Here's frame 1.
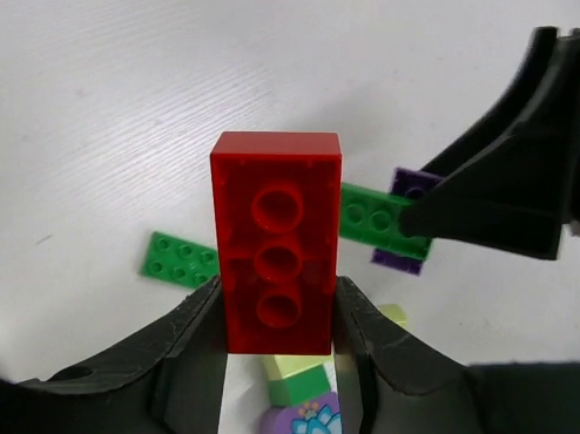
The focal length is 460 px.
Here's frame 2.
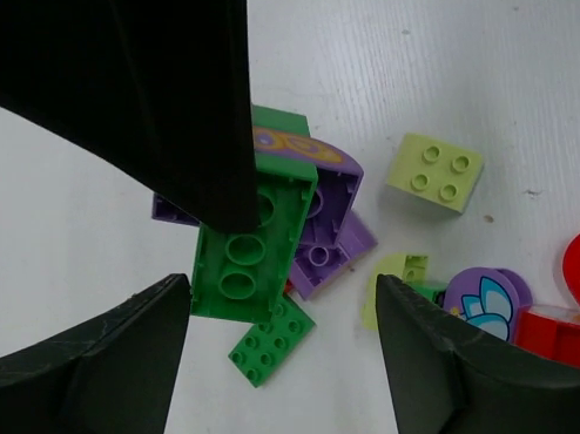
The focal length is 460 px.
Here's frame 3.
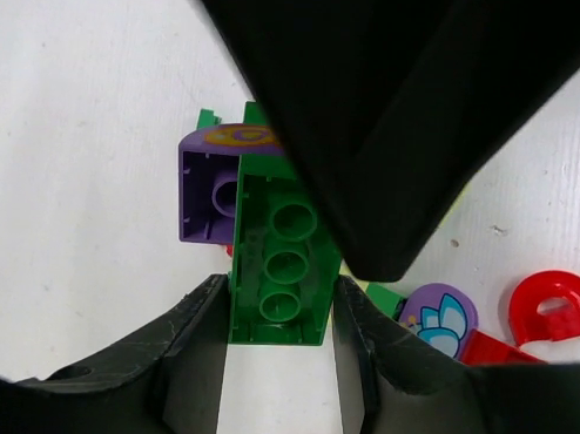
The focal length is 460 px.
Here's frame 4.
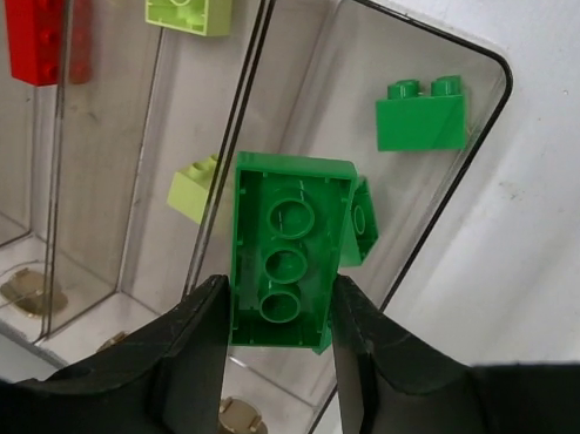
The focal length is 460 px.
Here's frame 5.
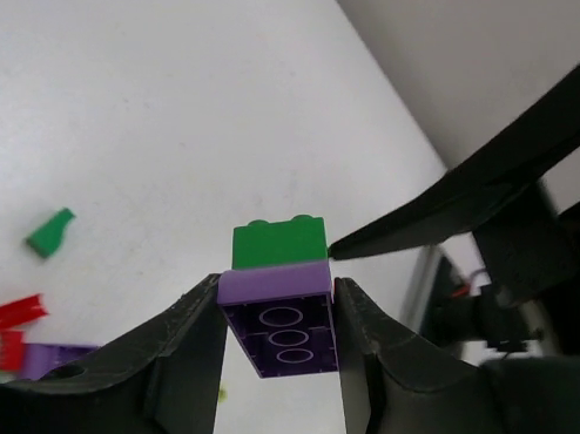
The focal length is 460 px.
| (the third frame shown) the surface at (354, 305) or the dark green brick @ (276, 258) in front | The surface at (354, 305). |
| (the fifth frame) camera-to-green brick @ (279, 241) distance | 0.152 metres. |
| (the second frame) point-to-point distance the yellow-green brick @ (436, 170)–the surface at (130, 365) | 0.192 metres. |
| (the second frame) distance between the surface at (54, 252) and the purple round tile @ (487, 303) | 0.367 metres. |
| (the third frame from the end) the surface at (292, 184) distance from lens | 0.120 metres. |
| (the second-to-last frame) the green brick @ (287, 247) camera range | 0.125 metres. |
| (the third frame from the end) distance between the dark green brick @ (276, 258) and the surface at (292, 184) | 0.024 metres. |
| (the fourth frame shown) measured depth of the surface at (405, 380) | 0.066 metres. |
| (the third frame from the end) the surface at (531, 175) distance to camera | 0.282 metres. |
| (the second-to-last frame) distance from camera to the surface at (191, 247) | 0.273 metres. |
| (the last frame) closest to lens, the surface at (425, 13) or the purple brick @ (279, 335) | The purple brick @ (279, 335). |
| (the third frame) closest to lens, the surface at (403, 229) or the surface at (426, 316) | The surface at (403, 229). |
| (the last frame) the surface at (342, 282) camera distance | 0.132 metres. |
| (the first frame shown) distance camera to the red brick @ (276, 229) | 0.115 metres. |
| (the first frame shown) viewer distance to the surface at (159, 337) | 0.093 metres. |
